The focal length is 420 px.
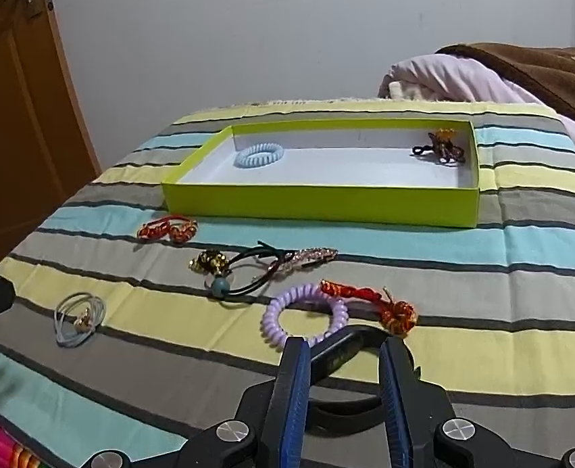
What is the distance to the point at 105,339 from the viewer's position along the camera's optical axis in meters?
0.27

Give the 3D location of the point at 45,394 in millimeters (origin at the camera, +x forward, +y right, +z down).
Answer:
(230, -166, 104)

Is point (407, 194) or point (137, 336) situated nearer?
point (137, 336)

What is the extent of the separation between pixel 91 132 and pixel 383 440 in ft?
5.15

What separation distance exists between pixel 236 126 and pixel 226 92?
103.5cm

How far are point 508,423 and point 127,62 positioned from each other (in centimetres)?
151.6

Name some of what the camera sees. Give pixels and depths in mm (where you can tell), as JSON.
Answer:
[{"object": "red knot", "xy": [167, 229], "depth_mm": 368}, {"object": "lime-green tray", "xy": [317, 203], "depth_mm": 328}, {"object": "red cord", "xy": [361, 293]}, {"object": "black wristband", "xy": [344, 351], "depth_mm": 214}, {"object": "purple coil tie", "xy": [305, 314]}, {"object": "blue coil hair tie", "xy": [258, 155]}]

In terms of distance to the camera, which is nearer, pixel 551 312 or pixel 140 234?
pixel 551 312

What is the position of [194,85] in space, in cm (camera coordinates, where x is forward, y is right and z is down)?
(140.6, -34.5, -53.0)

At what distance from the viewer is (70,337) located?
274mm

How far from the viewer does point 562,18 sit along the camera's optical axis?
1390 millimetres

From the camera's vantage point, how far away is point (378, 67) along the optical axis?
57.29 inches

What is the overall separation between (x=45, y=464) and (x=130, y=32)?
1.42m

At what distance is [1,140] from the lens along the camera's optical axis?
1064mm

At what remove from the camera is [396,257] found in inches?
11.22

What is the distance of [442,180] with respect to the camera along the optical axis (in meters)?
0.36

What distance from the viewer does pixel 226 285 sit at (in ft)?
0.93

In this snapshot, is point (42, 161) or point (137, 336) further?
point (42, 161)
